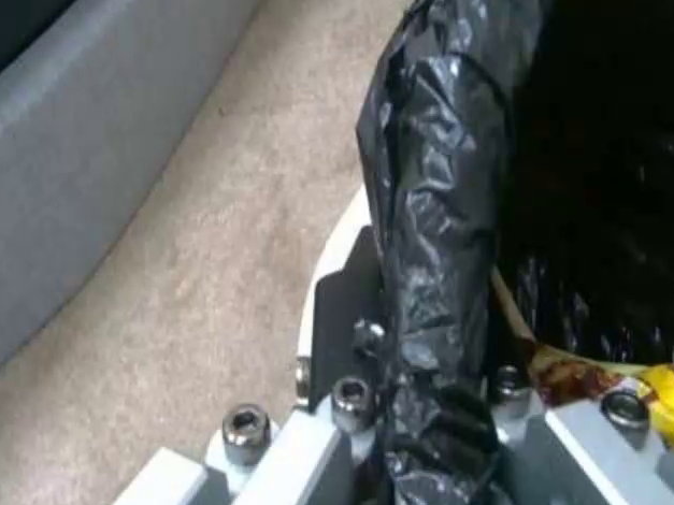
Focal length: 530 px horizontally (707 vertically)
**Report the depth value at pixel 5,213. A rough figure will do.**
46 centimeters

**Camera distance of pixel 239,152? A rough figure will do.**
64 centimeters

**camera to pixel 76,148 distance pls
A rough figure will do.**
51 centimeters

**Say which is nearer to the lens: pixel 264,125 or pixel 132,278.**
Pixel 132,278

